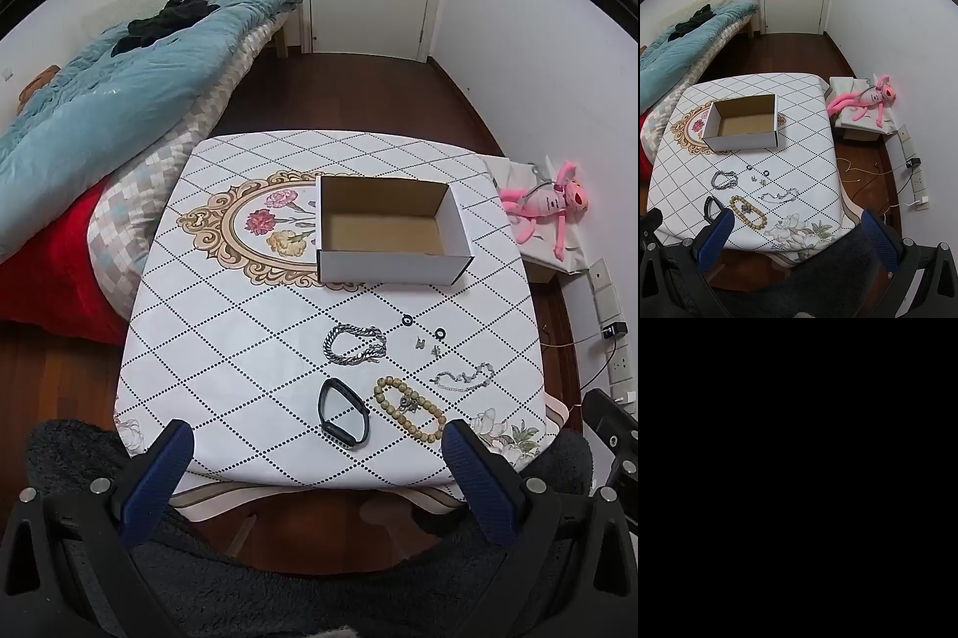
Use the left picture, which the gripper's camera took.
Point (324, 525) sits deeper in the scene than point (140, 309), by 26.0 cm.
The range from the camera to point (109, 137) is 35.3 cm.
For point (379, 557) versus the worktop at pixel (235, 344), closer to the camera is the worktop at pixel (235, 344).
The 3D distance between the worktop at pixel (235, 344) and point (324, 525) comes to 56.3 cm.
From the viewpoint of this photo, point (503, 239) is 39.5 cm away.
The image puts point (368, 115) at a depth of 121.1 cm.
